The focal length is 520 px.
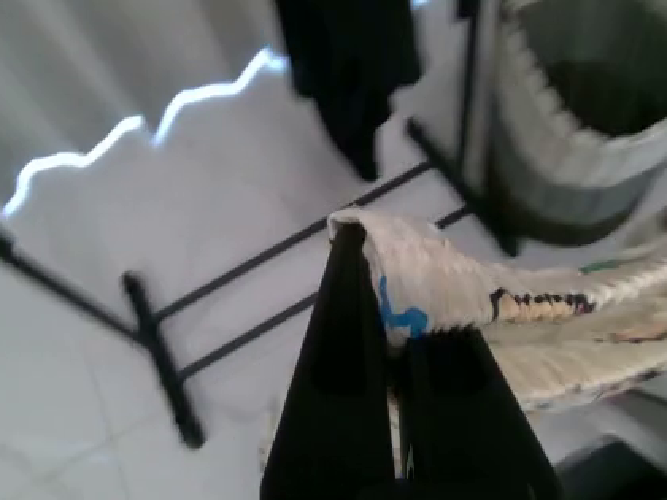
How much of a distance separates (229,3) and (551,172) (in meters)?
0.845

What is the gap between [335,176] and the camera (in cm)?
117.0

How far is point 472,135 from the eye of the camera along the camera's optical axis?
1.004 metres

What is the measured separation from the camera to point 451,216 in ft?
3.572

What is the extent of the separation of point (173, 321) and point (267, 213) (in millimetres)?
305

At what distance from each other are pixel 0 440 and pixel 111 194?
0.559 m

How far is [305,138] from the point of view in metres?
1.223

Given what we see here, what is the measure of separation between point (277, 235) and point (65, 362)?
500 millimetres

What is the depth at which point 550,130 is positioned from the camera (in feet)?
2.209

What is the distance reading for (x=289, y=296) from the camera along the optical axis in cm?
105.5

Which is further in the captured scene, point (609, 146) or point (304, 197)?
point (304, 197)

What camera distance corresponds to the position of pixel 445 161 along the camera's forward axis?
112.8cm

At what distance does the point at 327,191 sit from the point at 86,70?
60.7 centimetres

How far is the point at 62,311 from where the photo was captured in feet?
3.583

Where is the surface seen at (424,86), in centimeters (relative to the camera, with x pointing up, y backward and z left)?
(39.4, -124.2, -21.9)

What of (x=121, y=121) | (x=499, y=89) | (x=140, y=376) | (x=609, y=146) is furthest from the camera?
(x=121, y=121)

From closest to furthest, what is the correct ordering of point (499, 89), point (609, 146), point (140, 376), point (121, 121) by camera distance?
point (609, 146)
point (499, 89)
point (140, 376)
point (121, 121)

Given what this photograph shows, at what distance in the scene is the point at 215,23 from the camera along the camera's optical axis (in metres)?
1.204

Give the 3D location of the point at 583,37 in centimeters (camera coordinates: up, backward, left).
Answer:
(42.0, -101.1, -49.3)

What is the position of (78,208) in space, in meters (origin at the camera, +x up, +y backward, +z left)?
(0.096, -1.205, 0.599)

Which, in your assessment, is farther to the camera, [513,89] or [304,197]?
[304,197]

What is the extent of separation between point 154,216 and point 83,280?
20.6 centimetres
